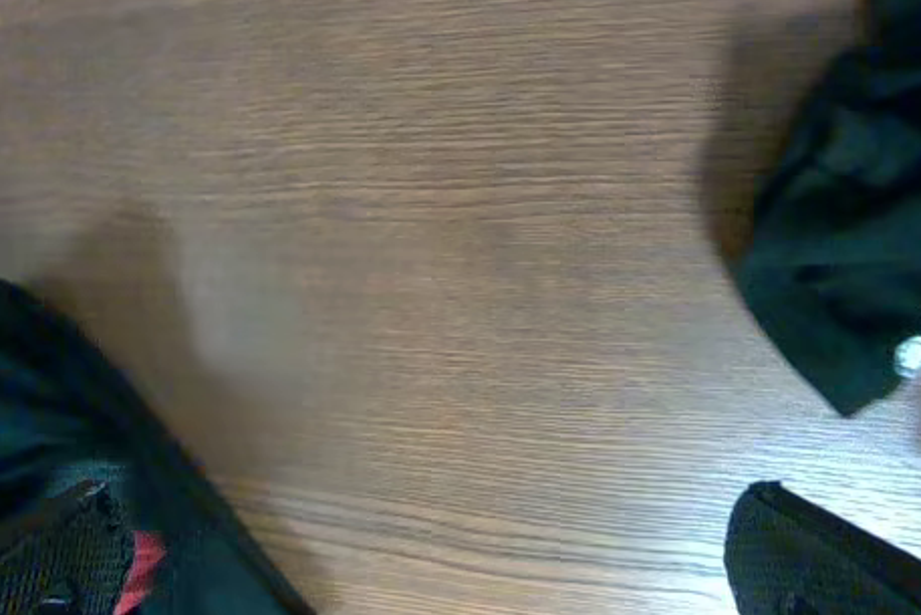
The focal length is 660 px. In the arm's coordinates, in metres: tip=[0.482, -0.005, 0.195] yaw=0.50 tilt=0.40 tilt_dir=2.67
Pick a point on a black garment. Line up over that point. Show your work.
Black garment: at (3, 414)
Spot straight below the gripper: (534, 315)
Offset right in the image ≈ -0.246 m
Offset up in the image ≈ -0.050 m
Image right, in the arm's axes = (cos(yaw), sin(yaw)) = (cos(0.50), sin(0.50)) = (0.878, 0.479)
Image up, in the arm's axes = (-sin(yaw), cos(yaw)) = (-0.479, 0.878)
Move = offset right × image right + offset up × image up = -0.246 × (0.878, 0.479) + (-0.050) × (-0.479, 0.878) = (-0.192, -0.162) m
New position = tip + move = (0.482, -0.005) + (-0.192, -0.162) = (0.290, -0.167) m
Length of the move = √((-0.192)² + (-0.162)²) = 0.251 m
Lined up before moving (within 0.02 m)? 0.251 ≥ 0.02, so no
